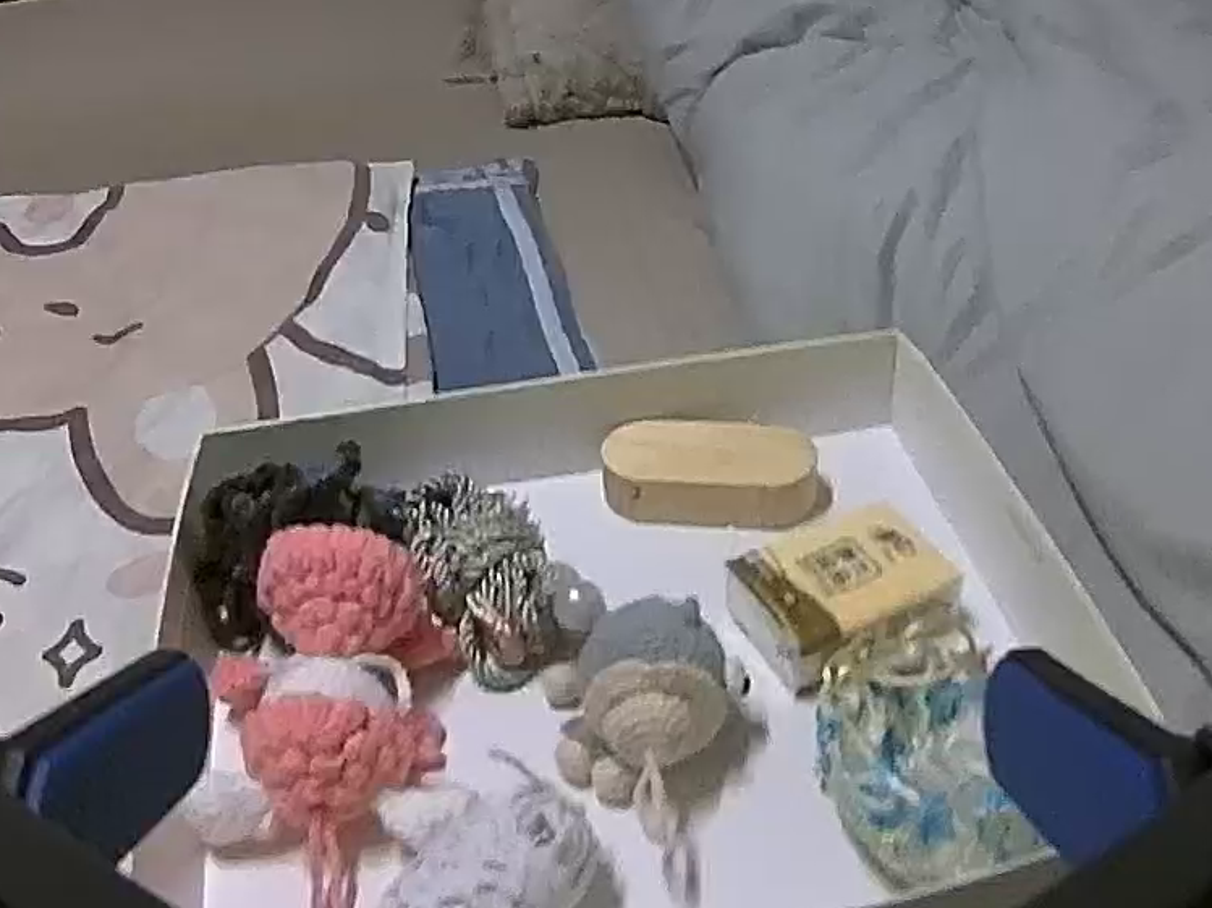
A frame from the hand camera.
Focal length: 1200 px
Q: If this photo were mirrored left-to-right, would the grey crochet animal appear on the right or left of the blue-white pouch?
A: right
Q: To stop the pink crochet doll from being pushed sideways into the blue-white pouch, which side of the pink crochet doll should a stopper go on, left or right, as the camera sees it?
A: right
Q: Is the left half of the image free of the pink crochet doll?
A: no
